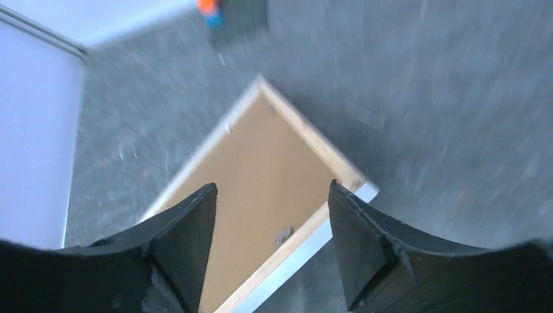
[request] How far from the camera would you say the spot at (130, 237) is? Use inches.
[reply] 3.1 inches
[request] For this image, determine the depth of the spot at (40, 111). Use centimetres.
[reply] 74.1 centimetres
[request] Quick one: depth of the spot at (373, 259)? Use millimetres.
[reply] 82 millimetres
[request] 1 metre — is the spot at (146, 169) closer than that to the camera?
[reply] yes
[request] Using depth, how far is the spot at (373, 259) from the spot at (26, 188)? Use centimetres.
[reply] 89.7 centimetres
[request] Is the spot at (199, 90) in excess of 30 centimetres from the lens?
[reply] yes
